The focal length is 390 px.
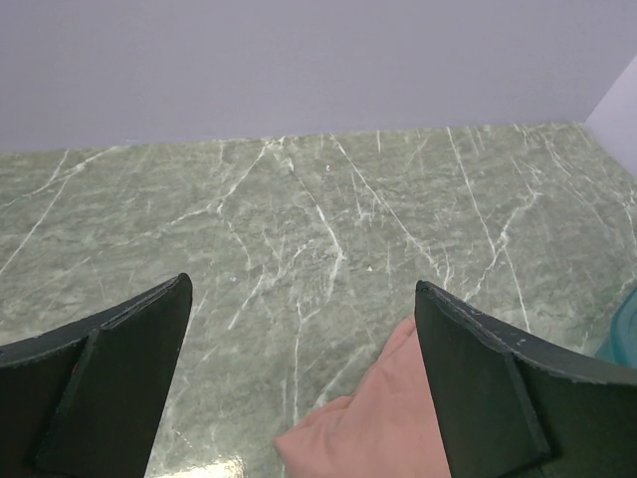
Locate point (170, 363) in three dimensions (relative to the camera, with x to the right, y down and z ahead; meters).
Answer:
(-0.049, 0.041, 0.130)

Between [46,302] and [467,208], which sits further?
[467,208]

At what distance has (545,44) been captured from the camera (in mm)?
672

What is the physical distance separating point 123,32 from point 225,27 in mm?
127

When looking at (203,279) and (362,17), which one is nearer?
(203,279)

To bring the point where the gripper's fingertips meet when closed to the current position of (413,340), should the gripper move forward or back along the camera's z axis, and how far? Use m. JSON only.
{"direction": "forward", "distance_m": 0.253}

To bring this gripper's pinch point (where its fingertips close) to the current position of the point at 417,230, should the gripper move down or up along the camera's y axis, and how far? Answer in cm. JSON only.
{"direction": "up", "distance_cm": 3.4}

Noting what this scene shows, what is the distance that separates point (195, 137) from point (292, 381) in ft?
1.383

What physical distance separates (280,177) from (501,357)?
548 mm

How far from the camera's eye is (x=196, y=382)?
40.0 centimetres

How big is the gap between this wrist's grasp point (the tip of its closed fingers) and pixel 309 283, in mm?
345

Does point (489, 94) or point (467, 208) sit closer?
point (467, 208)

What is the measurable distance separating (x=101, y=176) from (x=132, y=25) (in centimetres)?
20.8

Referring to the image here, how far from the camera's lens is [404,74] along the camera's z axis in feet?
2.115

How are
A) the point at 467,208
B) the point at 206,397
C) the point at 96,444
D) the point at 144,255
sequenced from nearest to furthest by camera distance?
the point at 96,444 < the point at 206,397 < the point at 144,255 < the point at 467,208

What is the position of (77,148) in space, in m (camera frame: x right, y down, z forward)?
(-0.363, -0.140, 0.583)

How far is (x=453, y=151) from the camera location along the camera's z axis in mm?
709

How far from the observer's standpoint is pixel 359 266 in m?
0.520

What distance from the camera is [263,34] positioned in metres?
0.535

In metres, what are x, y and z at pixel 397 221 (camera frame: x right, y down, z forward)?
(0.120, -0.030, 0.582)

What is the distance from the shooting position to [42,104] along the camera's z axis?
20.82 inches

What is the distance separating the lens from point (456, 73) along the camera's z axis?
26.40 inches

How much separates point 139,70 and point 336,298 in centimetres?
40.8

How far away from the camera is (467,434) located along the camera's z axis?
0.317ft

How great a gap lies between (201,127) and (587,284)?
0.628 m

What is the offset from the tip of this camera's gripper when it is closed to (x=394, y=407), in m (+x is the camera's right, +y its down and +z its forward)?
(0.080, 0.140, 0.220)

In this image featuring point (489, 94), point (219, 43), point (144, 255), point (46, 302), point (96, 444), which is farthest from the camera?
point (489, 94)
